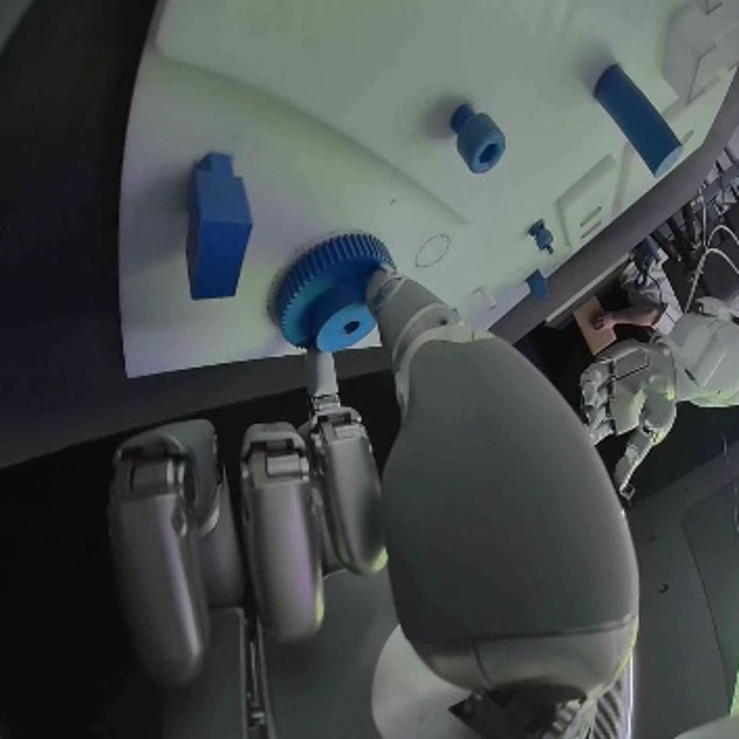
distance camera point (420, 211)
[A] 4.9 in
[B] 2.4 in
A
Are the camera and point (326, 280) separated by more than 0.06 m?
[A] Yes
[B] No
A
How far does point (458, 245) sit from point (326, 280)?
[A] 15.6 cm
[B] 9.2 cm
B
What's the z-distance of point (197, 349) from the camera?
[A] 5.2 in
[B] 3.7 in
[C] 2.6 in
A
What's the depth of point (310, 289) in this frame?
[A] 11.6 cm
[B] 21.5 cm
A
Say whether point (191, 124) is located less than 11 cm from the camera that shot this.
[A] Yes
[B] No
A
